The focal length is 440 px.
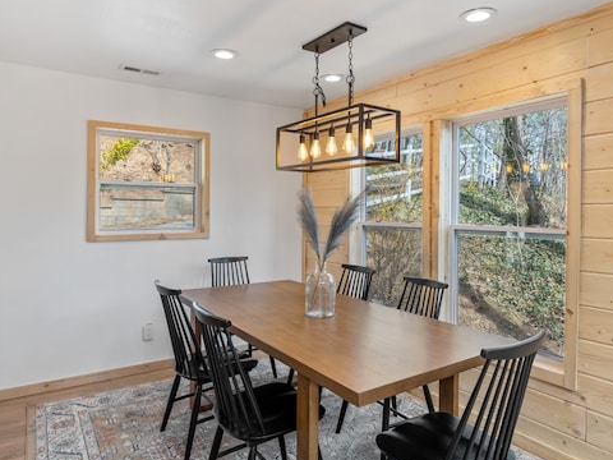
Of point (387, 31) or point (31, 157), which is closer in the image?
point (387, 31)

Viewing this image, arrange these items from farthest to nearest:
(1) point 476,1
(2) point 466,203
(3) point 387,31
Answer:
(2) point 466,203, (3) point 387,31, (1) point 476,1

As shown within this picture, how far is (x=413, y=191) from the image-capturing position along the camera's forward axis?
3.45m

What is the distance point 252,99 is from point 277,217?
1.20 m

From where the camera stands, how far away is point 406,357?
1739 mm

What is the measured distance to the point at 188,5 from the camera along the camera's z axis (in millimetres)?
2266

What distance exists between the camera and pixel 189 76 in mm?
3508

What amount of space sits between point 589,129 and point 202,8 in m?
2.13

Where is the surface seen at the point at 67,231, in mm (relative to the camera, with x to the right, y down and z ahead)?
(-1880, 12, 3523)

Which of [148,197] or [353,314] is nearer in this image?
[353,314]

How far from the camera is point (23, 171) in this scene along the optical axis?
3.35 m

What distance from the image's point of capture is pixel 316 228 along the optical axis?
2.43m

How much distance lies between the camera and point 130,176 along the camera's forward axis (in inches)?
153

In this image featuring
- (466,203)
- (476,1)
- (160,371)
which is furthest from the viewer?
(160,371)

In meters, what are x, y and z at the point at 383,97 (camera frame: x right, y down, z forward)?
(0.65, -1.11, 3.61)

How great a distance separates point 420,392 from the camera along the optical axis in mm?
3276

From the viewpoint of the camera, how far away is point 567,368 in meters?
2.31

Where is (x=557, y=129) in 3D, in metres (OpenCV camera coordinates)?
(1.47, -0.59, 2.48)

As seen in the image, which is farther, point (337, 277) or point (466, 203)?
point (337, 277)

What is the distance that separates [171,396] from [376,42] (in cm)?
254

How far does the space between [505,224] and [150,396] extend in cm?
279

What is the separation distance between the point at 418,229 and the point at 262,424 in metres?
2.07

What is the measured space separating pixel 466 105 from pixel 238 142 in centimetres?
223
